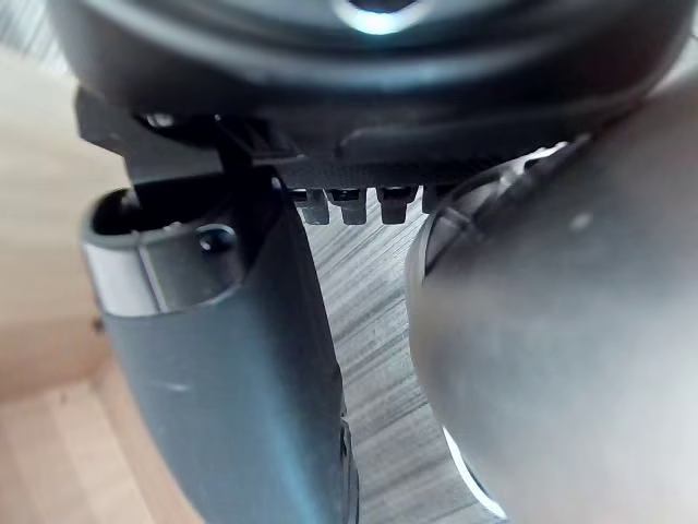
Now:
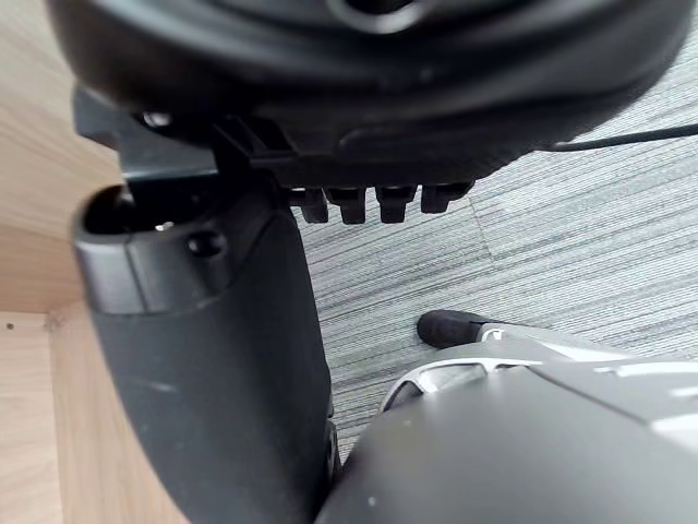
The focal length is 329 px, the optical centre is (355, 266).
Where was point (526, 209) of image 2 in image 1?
hidden
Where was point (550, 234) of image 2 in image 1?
hidden
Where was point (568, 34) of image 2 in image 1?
on the gripper
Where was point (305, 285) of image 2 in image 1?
on the gripper
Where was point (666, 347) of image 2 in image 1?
hidden
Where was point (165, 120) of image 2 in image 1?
on the gripper
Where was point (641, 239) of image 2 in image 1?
hidden
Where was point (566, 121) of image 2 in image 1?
on the gripper
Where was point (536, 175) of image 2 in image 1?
hidden
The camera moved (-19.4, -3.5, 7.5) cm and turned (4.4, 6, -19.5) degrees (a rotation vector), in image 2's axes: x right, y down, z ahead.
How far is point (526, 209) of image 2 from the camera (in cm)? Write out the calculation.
Same point in image 1: hidden, so can't triangulate
Depth by eye ≈ 56.6 cm
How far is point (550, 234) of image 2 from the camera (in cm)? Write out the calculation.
Same point in image 1: hidden, so can't triangulate
Depth by eye ≈ 54.8 cm
